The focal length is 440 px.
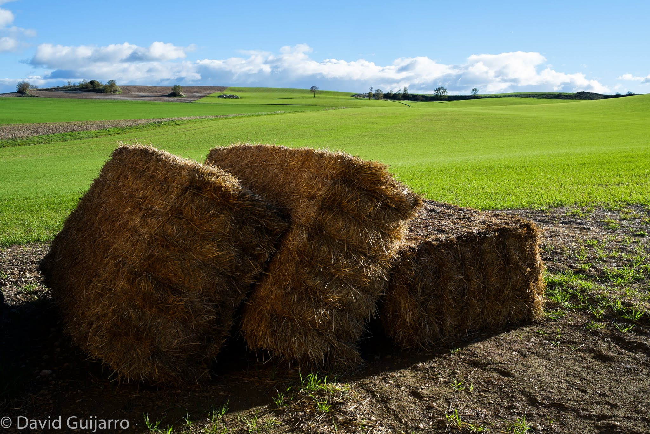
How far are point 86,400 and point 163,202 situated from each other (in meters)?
2.06

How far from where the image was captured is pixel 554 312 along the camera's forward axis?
5895mm

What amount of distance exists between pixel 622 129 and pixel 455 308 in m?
45.1

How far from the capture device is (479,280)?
5527mm

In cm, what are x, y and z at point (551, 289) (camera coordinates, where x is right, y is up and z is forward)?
(342, -109, 659)

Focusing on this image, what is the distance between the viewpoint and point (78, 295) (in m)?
5.15

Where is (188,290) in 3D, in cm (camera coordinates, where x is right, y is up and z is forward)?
(-135, -73, 430)

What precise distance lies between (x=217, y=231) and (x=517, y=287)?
12.9ft

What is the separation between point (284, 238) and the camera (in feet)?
15.5

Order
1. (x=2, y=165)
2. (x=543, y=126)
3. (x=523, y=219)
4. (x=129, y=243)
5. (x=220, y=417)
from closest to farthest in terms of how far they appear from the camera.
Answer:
(x=220, y=417) < (x=129, y=243) < (x=523, y=219) < (x=2, y=165) < (x=543, y=126)

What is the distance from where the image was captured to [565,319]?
18.6ft

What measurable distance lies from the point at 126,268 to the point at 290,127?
4127 centimetres

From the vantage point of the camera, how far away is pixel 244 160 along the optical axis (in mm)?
6348

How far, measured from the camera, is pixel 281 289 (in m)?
4.52

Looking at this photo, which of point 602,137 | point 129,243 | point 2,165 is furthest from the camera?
point 602,137

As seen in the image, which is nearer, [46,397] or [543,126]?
[46,397]

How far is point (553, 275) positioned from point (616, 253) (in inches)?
73.0

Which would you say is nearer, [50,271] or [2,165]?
[50,271]

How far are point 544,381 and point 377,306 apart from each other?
190cm

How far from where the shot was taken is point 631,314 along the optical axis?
221 inches

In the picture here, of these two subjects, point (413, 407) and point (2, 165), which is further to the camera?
point (2, 165)

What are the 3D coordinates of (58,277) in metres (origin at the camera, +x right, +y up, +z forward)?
(-3.62, -0.82, 5.93)

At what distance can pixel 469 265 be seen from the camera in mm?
5465
